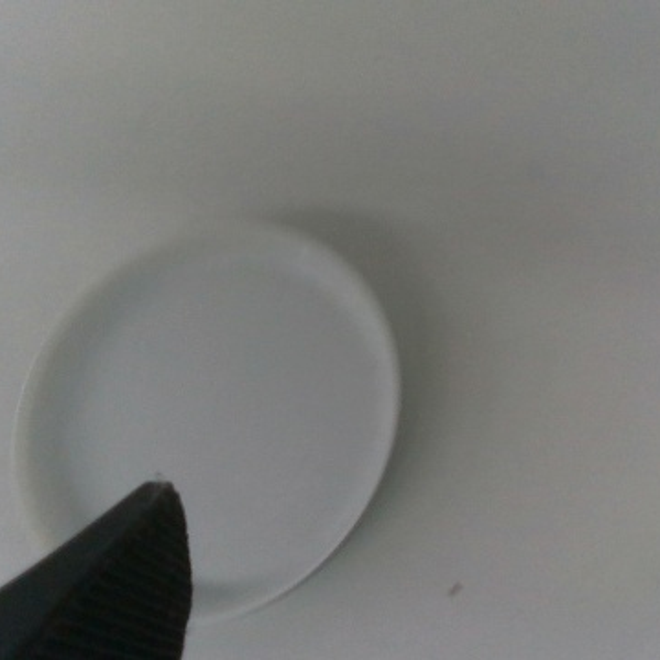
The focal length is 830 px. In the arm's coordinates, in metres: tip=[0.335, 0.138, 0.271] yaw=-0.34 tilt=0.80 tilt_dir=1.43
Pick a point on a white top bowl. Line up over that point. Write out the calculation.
White top bowl: pixel (211, 413)
Going straight down, the gripper lands at: (537, 657)
Gap right in the image ≈ -0.157 m
Gap up in the image ≈ 0.116 m
Image right, in the arm's axes = (cos(yaw), sin(yaw)) = (cos(-0.34), sin(-0.34)) = (0.943, -0.333)
Image up, in the arm's axes = (-sin(yaw), cos(yaw)) = (0.333, 0.943)
Move = gap right × image right + gap up × image up = -0.157 × (0.943, -0.333) + 0.116 × (0.333, 0.943) = (-0.109, 0.162) m
Target = tip + move = (0.335, 0.138) + (-0.109, 0.162) = (0.226, 0.300) m
Distance to move = √((-0.109)² + 0.162²) = 0.195 m
Lined up before moving (within 0.02 m)? 0.195 ≥ 0.02, so no
